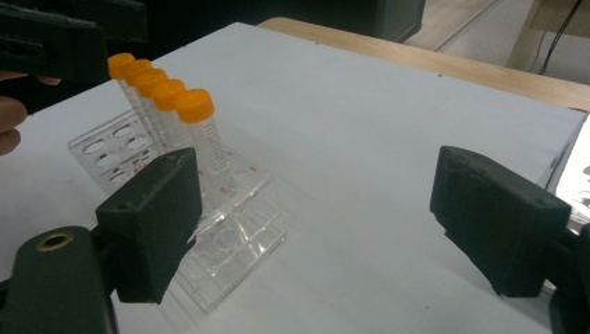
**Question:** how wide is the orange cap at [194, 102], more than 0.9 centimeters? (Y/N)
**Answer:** Y

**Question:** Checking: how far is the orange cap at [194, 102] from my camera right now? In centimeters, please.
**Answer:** roughly 16.7 centimeters

